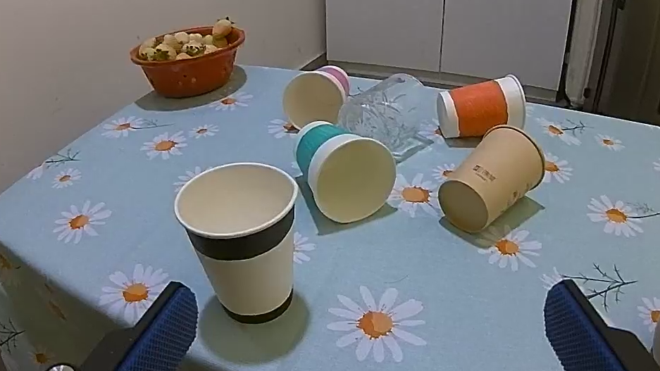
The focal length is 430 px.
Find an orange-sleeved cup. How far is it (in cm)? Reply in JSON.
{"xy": [483, 107], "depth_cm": 47.1}
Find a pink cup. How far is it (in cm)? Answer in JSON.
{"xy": [315, 96], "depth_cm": 49.3}
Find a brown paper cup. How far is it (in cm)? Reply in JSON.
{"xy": [492, 177], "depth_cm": 34.1}
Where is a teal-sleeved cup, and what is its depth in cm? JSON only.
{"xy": [347, 170], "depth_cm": 35.2}
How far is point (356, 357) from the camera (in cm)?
25.7
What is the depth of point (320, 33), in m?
1.853
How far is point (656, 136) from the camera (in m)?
0.522
